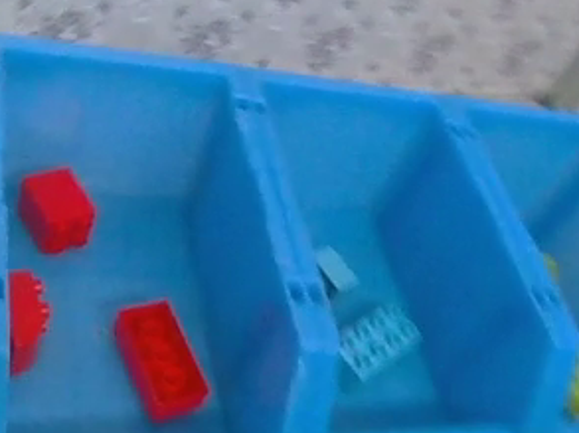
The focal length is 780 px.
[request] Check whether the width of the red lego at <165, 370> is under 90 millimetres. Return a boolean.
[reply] True
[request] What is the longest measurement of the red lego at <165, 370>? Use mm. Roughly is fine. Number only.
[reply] 69
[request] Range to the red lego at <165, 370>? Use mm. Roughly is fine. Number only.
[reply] 432
